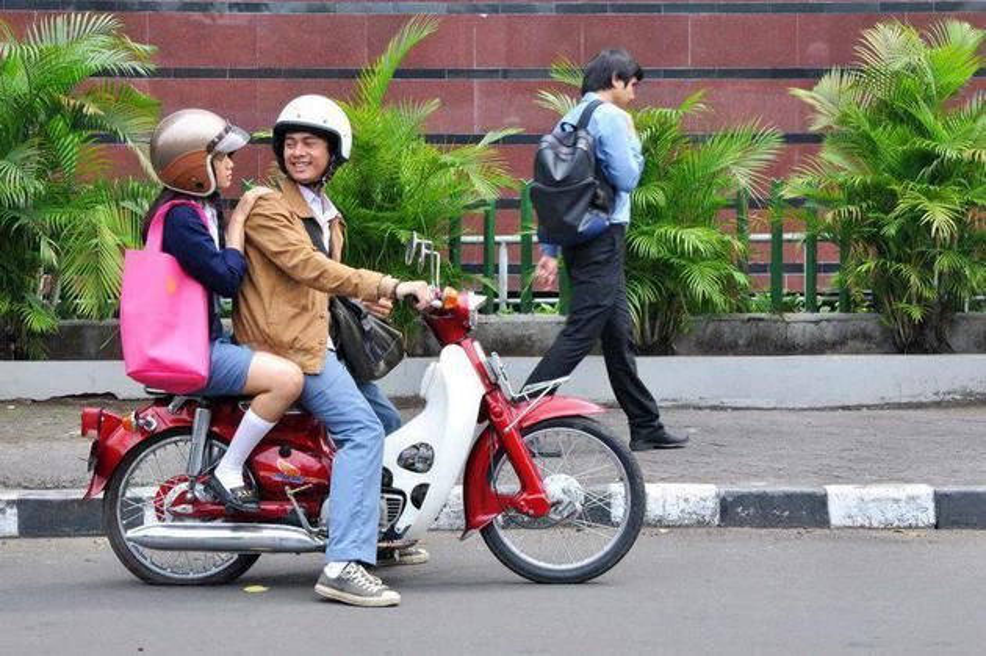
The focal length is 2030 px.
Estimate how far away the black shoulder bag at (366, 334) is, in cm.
661.7
